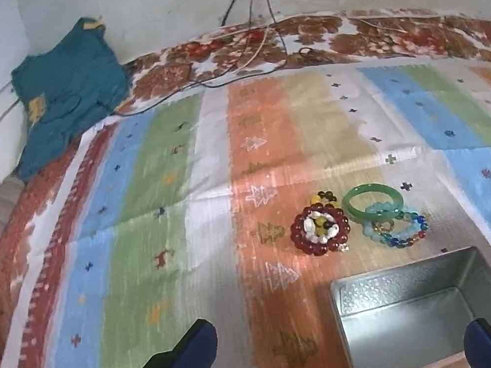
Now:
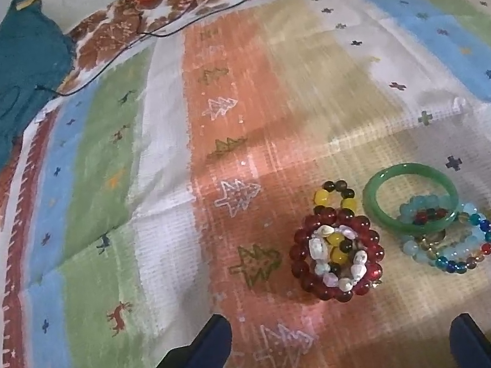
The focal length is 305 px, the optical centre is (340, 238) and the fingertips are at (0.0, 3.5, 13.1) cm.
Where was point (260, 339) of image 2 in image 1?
[264, 269]
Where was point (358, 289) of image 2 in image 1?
[331, 248]
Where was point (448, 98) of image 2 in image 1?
[408, 147]
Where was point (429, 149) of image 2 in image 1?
[390, 177]
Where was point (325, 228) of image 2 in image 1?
[315, 213]
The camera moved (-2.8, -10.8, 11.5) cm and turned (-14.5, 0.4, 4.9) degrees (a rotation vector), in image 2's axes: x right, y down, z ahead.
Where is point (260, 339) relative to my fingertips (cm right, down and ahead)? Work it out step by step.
Match in image 1: (264, 269)
Lens distortion: small
Without the rotation = (264, 269) rotated by (14.5, -0.4, -4.9) degrees = (261, 198)
Shift in y = 198 - 339 = -141 px
Pixels from centre = 198 - 238 = -40 px
Depth = (focal length * move down - pixels from centre * move ahead) / shift = (305 * (-10.8) - (-40) * 11.5) / (-141) = (-3294 - (-460)) / (-141) = -2834 / (-141) = 20.1 cm
Right of the camera: about -5.7 cm
Down from the camera: about 7.1 cm
Offset = (right, down, depth) - fingertips = (-5.7, 7.1, 20.1) - (0.0, 3.5, 13.1) = (-5.7, 3.6, 7.0) cm
Would closing now pinch that exact spot? no
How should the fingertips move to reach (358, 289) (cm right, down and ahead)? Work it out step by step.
Match in image 1: (331, 248)
Lens distortion: small
Without the rotation = (331, 248) rotated by (14.5, -0.4, -4.9) degrees = (326, 171)
Shift in y = 171 - 289 = -118 px
Pixels from centre = 171 - 238 = -67 px
Depth = (focal length * move down - pixels from centre * move ahead) / shift = (305 * (-10.8) - (-67) * 11.5) / (-118) = (-3294 - (-770.5)) / (-118) = -2523.5 / (-118) = 21.4 cm
Right of the camera = (x - centre x) * depth / focal length = (358 - 340) * 21.4 / 305 = 1.3 cm
Down from the camera = (y - centre y) * depth / focal length = (289 - 238) * 21.4 / 305 = 3.6 cm
Offset = (right, down, depth) - fingertips = (1.3, 3.6, 21.4) - (0.0, 3.5, 13.1) = (1.3, 0.1, 8.3) cm
Would closing now pinch that exact spot? no
